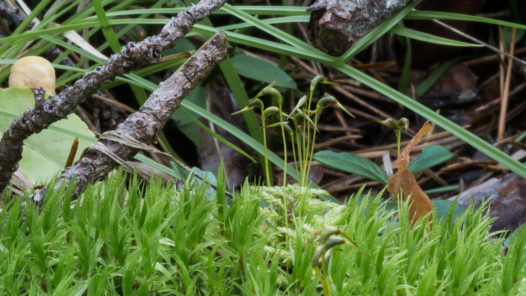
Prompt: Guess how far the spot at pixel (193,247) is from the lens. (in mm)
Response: 80 mm

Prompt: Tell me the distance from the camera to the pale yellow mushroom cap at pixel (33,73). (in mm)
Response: 123 mm

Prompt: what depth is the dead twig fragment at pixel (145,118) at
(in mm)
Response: 100 mm

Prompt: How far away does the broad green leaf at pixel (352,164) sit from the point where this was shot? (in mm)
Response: 114 mm

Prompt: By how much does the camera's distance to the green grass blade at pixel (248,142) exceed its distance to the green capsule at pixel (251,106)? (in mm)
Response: 35 mm

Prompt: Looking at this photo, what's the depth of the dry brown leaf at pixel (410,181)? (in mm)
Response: 95 mm

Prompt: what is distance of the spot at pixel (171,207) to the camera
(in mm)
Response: 85 mm

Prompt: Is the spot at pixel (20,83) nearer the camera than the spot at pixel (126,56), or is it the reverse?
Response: the spot at pixel (126,56)

